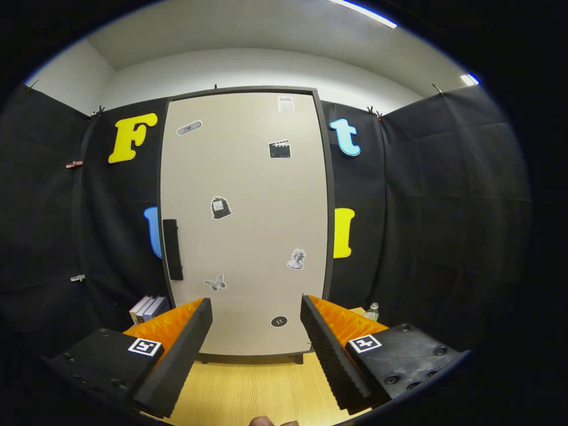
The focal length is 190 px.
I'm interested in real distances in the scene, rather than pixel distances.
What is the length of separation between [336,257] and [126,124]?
143.1 cm

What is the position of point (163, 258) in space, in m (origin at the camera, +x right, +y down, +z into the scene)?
(-0.260, 0.114, 0.352)

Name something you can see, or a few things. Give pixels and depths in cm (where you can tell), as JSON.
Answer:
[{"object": "light wooden floor", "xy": [249, 387]}, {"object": "small clear bottle", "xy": [373, 311]}, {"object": "dark vertical handle", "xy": [171, 249], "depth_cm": 34.6}, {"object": "shoe cabinet", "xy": [249, 177], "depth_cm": 37.2}]

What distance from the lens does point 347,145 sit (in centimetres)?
101.0

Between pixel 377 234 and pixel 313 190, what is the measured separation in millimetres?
910

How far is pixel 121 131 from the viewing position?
2.185ft

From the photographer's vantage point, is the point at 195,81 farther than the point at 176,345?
Yes

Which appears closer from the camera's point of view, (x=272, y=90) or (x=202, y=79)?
(x=272, y=90)

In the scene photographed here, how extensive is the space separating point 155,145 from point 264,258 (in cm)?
82.9

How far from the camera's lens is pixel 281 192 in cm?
37.9

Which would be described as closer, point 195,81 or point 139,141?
point 139,141

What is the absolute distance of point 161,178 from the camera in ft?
1.146

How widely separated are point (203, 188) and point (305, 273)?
29.0cm

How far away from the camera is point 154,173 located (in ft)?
2.436

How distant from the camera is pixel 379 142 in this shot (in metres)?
1.111

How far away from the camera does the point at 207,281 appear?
0.367 metres

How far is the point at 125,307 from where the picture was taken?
0.686 metres

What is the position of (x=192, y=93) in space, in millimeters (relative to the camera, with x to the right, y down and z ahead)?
(-211, -350, 359)
